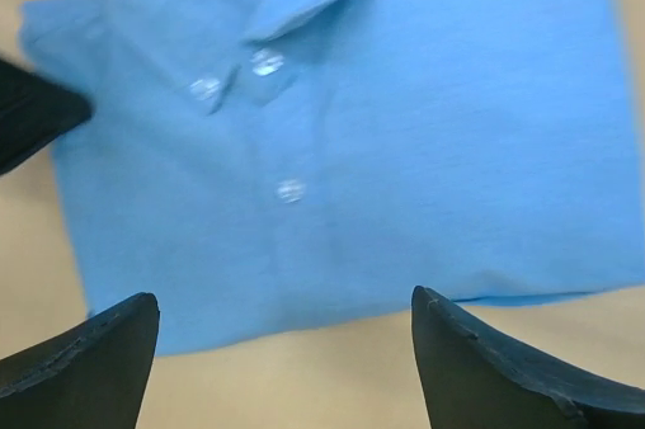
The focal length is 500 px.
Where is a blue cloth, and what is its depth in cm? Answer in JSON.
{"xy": [344, 119], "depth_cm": 25.4}
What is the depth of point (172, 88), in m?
0.266
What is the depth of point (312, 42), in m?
0.254
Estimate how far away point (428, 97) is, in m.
0.245
